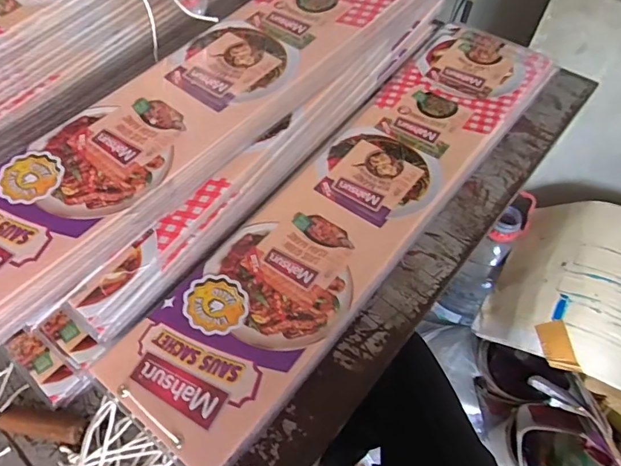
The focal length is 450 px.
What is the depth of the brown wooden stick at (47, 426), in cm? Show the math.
Edge pixels: (0, 416), (85, 432)
True size ~ 7.1 cm
Size in the image = sqrt((85 - 0)**2 + (432 - 416)**2) = 86 px
Distance from the camera = focal length * true size / size in the image = 450 * 7.1 / 86 = 37.2 cm
